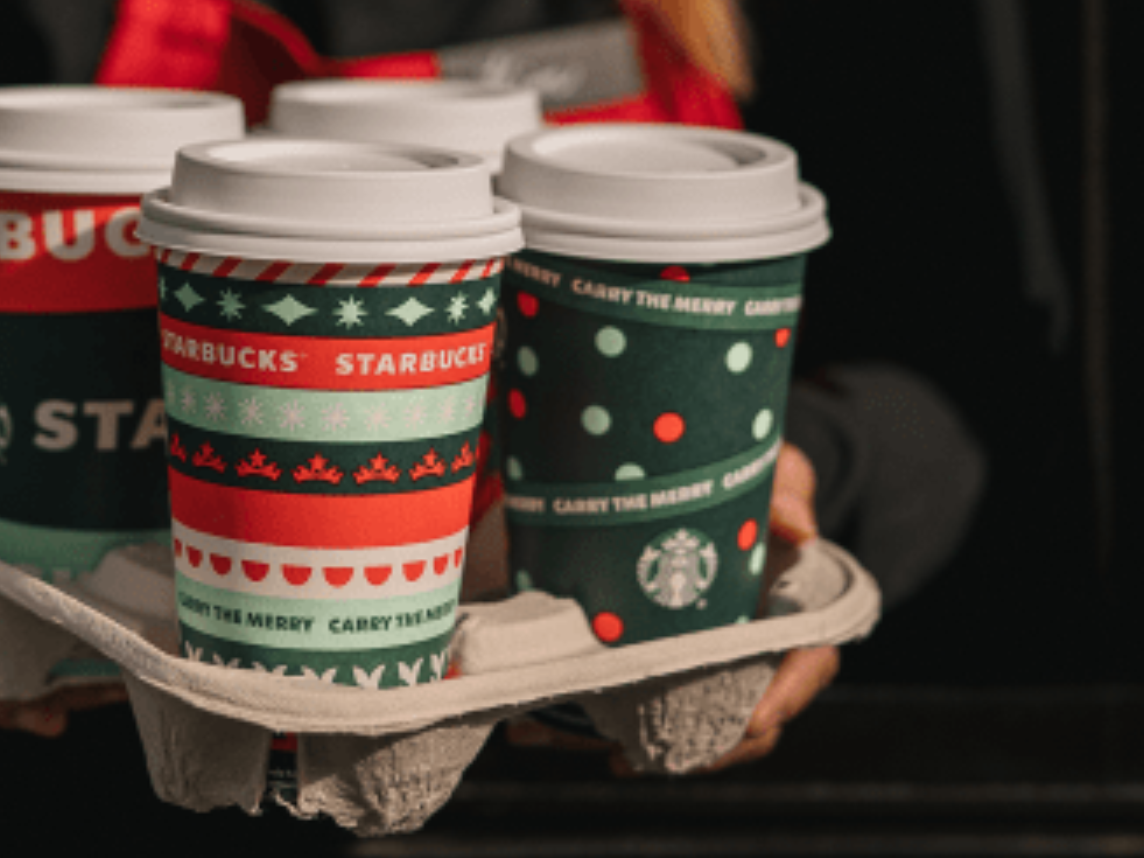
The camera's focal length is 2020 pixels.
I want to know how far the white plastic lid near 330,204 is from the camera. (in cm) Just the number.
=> 48.1
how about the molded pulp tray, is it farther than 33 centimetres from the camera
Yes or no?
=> Yes.
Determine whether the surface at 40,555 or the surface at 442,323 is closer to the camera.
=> surface at 442,323
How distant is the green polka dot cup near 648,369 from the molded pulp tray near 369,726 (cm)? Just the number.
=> 12.0
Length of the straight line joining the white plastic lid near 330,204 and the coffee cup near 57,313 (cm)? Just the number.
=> 10.3
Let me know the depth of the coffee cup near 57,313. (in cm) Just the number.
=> 54.8
